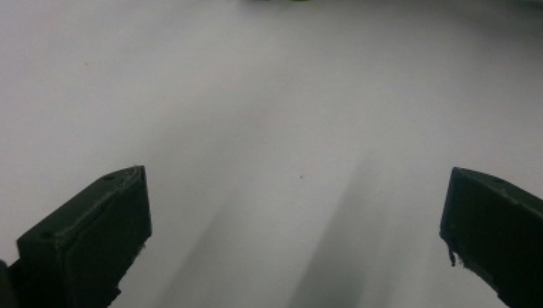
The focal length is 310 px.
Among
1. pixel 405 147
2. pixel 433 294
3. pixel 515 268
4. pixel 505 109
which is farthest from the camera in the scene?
pixel 505 109

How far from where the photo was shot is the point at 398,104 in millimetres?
169

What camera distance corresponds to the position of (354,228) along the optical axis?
0.432ft

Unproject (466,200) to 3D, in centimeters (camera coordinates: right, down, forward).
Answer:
(4.7, 1.1, 7.5)

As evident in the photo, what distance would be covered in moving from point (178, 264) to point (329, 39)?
0.497ft

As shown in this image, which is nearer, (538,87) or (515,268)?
(515,268)

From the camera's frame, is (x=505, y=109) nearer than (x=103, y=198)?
No

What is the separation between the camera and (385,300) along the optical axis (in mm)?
119

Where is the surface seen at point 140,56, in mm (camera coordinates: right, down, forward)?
(-71, -53, 167)

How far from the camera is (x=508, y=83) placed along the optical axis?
0.617 feet

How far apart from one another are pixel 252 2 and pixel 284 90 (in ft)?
0.24

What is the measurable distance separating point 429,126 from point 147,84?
14.9 centimetres

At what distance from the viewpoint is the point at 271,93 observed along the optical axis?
0.16 m

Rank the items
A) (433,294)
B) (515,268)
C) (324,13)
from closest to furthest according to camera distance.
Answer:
(515,268), (433,294), (324,13)

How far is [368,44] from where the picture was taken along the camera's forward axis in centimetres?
19.1

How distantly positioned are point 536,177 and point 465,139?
38 millimetres

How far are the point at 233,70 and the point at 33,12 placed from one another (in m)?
0.12

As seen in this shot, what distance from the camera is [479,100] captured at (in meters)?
0.18

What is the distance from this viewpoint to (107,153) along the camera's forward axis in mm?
136

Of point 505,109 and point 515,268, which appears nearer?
point 515,268

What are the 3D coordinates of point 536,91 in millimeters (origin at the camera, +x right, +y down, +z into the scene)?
(160, -37, 187)

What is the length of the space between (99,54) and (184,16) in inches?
2.14

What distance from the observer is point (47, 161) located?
0.431 ft
